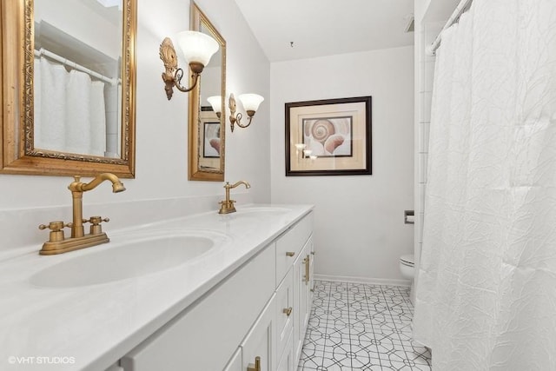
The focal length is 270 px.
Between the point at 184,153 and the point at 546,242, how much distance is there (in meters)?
1.41

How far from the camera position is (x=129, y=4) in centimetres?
102

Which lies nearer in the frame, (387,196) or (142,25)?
(142,25)

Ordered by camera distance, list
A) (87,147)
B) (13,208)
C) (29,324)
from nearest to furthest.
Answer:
(29,324), (13,208), (87,147)

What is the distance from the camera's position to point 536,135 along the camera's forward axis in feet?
2.60

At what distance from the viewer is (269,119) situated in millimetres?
2951

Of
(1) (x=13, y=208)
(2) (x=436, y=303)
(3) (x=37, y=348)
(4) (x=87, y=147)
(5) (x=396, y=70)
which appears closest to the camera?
(3) (x=37, y=348)

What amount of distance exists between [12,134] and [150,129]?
0.50m

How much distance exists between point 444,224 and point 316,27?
1.88 m

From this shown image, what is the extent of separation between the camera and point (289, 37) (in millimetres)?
2490

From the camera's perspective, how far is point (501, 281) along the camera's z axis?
881 mm

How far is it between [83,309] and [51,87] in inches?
28.1

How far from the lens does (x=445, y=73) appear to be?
1.42 m

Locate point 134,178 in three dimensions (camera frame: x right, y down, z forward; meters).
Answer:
(-0.55, -0.03, 1.05)

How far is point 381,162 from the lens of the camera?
2680mm

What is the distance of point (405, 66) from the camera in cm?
262

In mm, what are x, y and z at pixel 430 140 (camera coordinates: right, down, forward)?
(851, -252, 1533)

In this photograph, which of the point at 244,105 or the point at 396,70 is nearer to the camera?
the point at 244,105

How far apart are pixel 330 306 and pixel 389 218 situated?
1.01 m

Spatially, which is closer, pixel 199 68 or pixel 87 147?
pixel 87 147

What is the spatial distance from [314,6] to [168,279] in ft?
7.34

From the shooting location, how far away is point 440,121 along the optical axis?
144cm

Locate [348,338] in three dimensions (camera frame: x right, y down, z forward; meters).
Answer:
(0.46, 0.98, 1.77)
